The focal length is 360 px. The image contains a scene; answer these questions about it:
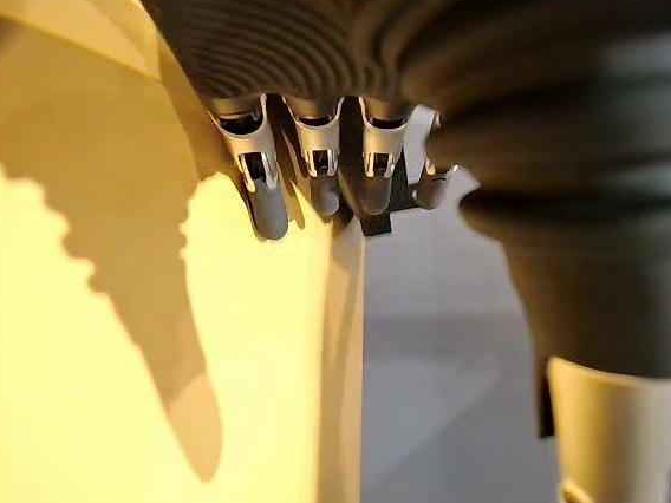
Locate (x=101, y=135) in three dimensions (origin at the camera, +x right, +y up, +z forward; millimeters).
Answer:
(-58, 29, 92)

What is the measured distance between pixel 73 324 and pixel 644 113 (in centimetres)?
10.5

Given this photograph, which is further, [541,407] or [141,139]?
[141,139]

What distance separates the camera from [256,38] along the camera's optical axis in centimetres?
7.0

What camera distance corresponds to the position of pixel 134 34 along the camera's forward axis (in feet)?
0.337

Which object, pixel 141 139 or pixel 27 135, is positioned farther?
pixel 141 139

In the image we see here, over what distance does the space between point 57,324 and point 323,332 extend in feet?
0.475

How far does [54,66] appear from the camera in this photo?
0.278 feet

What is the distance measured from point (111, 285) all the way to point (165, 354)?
0.024 meters

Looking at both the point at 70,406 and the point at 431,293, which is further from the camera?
the point at 431,293

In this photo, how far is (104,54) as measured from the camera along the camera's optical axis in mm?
96

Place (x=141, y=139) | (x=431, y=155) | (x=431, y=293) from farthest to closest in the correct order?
(x=431, y=293), (x=141, y=139), (x=431, y=155)

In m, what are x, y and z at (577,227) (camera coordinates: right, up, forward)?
(0.031, 0.003, 0.045)

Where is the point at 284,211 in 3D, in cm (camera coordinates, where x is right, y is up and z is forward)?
(-2.2, 1.7, 15.3)

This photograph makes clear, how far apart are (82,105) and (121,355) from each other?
0.202ft

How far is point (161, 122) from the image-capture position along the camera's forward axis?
10.8 cm

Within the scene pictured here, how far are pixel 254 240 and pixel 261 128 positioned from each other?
52mm

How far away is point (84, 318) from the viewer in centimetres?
8.2

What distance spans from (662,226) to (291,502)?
0.165 meters

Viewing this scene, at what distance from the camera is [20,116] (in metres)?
0.078

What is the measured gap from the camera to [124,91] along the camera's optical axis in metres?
0.099

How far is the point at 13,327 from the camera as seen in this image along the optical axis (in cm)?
7.0

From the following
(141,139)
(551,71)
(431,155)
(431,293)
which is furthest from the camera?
(431,293)
